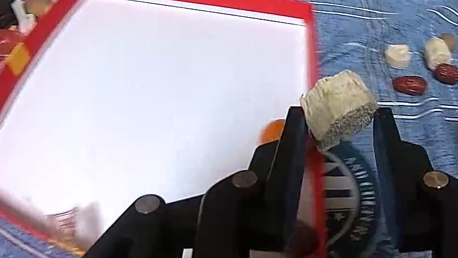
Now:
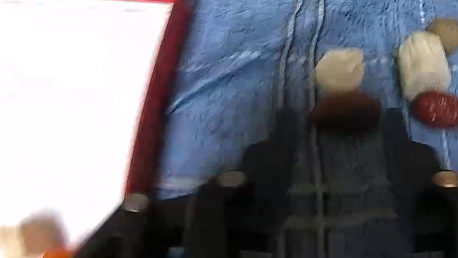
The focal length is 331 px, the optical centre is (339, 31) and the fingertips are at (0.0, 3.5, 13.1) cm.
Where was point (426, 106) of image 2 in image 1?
[442, 70]
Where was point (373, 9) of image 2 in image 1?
[408, 28]
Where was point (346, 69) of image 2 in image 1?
[400, 53]
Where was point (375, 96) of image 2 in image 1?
[415, 67]
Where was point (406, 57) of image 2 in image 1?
[429, 48]
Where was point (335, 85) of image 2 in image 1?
[396, 60]
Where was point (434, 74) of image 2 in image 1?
[444, 55]
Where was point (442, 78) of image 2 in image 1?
[448, 58]
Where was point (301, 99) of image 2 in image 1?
[380, 67]
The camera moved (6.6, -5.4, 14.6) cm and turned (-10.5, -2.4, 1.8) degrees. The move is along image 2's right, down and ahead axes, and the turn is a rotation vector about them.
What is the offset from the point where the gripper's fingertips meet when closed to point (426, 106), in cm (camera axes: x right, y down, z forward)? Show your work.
Same point in image 1: (442, 70)
Lens distortion: small
Corrected for the turn = (442, 70) rotated by (10.5, 2.4, -1.8) degrees = (457, 6)
Disparity in y = 6 - 106 = -100 px
Pixels from centre = 6 - 31 = -25 px
Depth = (focal length × move down - pixels from centre × move ahead) / disparity = (331 × (-5.4) - (-25) × 14.6) / (-100) = (-1787.4 - (-365)) / (-100) = -1422.4 / (-100) = 14.2 cm
Right of the camera ≈ 3.9 cm
Down from the camera ≈ 3.3 cm
From the fingertips = (right, down, depth) - fingertips = (3.9, 3.3, 14.2) - (0.0, 3.5, 13.1) = (3.9, -0.2, 1.1) cm
If I closed now, would that point be between the fingertips? maybe
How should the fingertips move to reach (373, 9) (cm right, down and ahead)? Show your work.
Same point in image 1: (408, 28)
Lens distortion: small
Corrected for the turn = (408, 28) rotated by (10.5, 2.4, -1.8) degrees = (423, -36)
Disparity in x = 423 - 373 = 50 px
Pixels from centre = 423 - 339 = 84 px
Depth = (focal length × move right - pixels from centre × move ahead) / disparity = (331 × 6.6 - 84 × 14.6) / 50 = (2184.6 - 1226.4) / 50 = 958.2 / 50 = 19.2 cm
Right of the camera = (x - centre x) × depth / focal length = (373 - 339) × 19.2 / 331 = 2.0 cm
Down from the camera = (y - centre y) × depth / focal length = (9 - 31) × 19.2 / 331 = -1.3 cm
From the fingertips = (right, down, depth) - fingertips = (2.0, -1.3, 19.2) - (0.0, 3.5, 13.1) = (2.0, -4.8, 6.1) cm
If I closed now, would that point be between the fingertips? no
